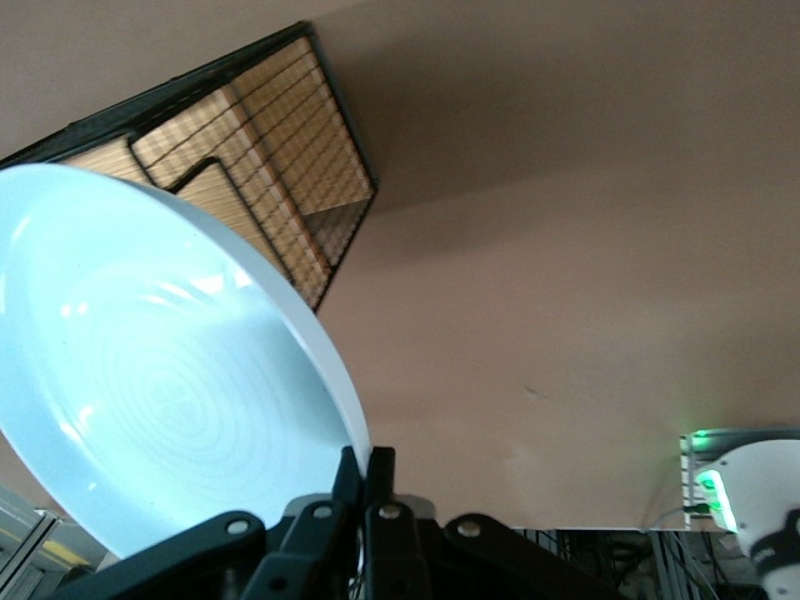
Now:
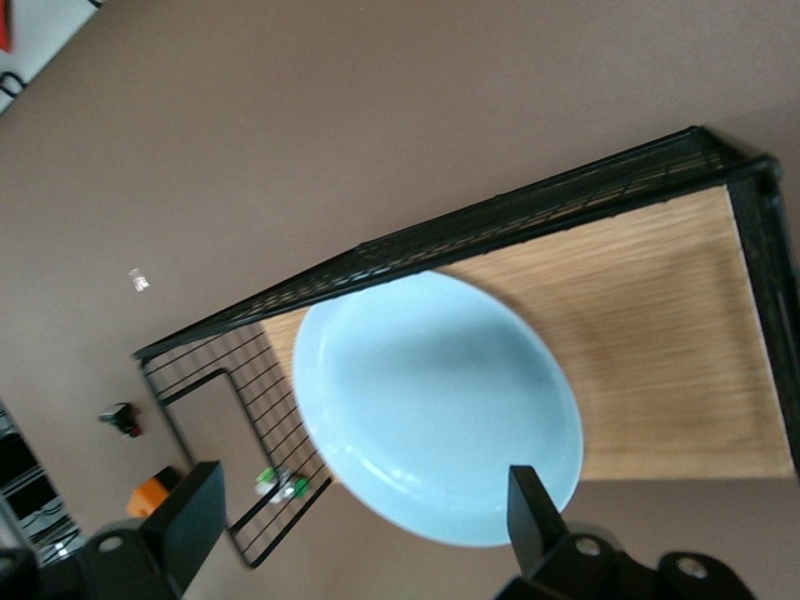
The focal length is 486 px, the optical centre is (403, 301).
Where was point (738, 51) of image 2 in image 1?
out of view
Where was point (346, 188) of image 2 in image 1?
[37, 71]
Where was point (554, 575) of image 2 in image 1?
on the gripper
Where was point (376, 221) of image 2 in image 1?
[80, 105]
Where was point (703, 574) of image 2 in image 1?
on the gripper
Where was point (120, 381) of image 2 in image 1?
out of view
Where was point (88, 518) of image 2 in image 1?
out of view
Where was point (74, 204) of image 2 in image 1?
out of view
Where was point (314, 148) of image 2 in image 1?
out of view
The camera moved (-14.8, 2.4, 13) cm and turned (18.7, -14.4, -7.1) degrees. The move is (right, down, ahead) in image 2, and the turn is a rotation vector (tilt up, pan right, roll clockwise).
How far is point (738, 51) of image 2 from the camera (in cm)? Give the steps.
In image 1: out of view, so can't triangulate
Estimated depth ≈ 29.8 cm
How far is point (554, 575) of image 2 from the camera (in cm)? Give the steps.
In image 1: it moves with the camera, so can't triangulate
Estimated depth ≈ 9.6 cm
